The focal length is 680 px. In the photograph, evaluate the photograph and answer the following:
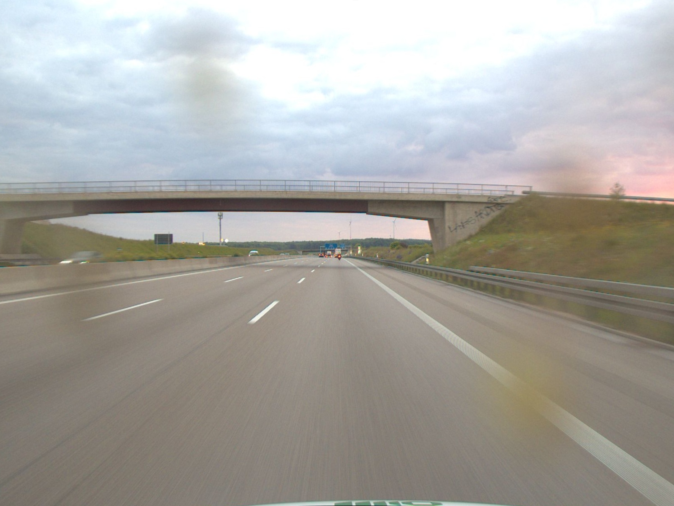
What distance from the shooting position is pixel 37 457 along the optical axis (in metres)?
5.05

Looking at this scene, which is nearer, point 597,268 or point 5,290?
point 5,290

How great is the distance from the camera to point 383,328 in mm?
13559

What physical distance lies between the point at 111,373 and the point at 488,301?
49.8 feet

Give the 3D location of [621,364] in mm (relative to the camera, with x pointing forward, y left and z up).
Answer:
(9524, -4021, -1492)

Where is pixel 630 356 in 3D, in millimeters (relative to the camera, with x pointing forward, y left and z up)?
(10224, -4458, -1487)

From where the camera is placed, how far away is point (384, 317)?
15933mm

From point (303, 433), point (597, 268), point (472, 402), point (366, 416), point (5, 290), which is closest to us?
point (303, 433)

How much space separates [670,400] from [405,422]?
10.1 feet

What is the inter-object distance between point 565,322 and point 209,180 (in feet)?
180

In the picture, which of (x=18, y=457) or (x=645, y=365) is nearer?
(x=18, y=457)

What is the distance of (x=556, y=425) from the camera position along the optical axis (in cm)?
608

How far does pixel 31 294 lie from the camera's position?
22.2 meters

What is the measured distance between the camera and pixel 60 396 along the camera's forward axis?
279 inches

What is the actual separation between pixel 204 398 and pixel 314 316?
9104 mm

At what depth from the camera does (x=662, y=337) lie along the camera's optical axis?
38.7 feet

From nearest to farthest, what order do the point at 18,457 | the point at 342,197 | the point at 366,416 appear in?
the point at 18,457 → the point at 366,416 → the point at 342,197

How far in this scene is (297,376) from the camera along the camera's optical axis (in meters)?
8.32

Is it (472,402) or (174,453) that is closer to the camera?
(174,453)

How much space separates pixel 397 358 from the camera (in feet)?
32.2

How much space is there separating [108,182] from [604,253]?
170 ft

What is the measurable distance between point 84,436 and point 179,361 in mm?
3758

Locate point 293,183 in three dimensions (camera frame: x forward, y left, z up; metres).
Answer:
(66.41, 4.21, 6.47)
